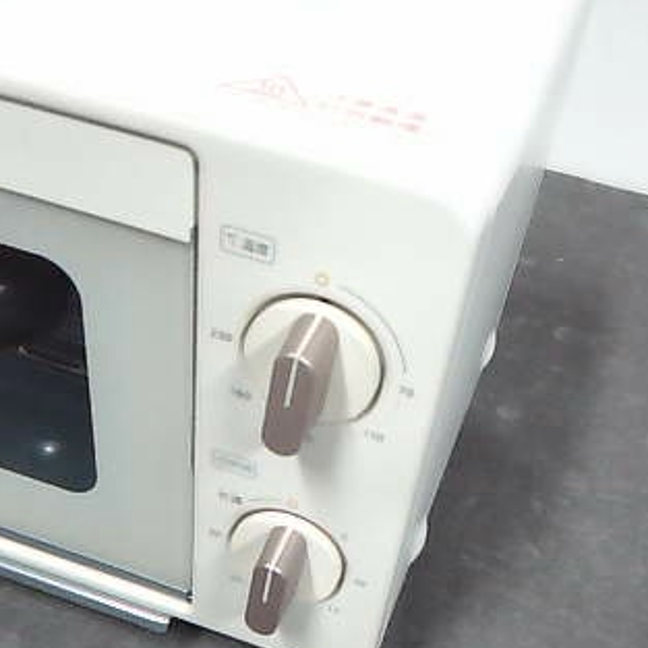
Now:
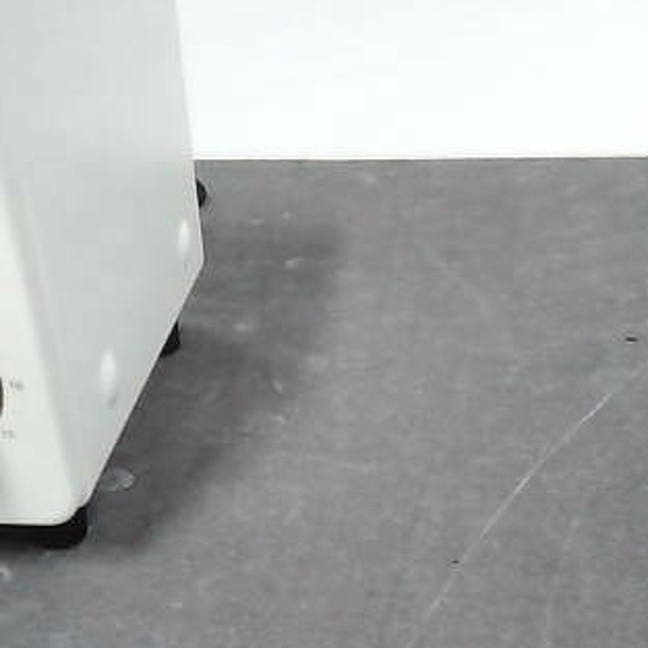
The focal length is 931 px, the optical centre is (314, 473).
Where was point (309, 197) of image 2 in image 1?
[583, 238]
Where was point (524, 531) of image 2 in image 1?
out of view
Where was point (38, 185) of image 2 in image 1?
[440, 427]
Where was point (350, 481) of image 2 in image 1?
out of view
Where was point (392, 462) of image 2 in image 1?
[642, 643]
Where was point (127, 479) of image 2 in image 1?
hidden
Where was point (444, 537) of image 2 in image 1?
out of view
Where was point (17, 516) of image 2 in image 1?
out of view
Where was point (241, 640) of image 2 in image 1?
out of view
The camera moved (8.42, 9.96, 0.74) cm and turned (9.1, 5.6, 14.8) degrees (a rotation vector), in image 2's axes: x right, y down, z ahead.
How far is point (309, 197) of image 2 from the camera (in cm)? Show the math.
In image 1: (583, 238)
Lens distortion: small
With the camera's turn undone = (583, 238) rotated by (-9.1, -5.6, -14.8) degrees = (434, 346)
Parallax in y = 346 - 197 = 149 px
Pixels from centre = 346 - 473 = -127 px
Depth = (focal length × move down - pixels from centre × move ahead) / parallax = (931 × 9.96 - (-127) × 0.74) / 149 = (9272.76 - (-93.98)) / 149 = 9366.74 / 149 = 62.9 cm
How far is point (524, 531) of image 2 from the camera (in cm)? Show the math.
In image 1: out of view, so can't triangulate
Depth ≈ 32.7 cm
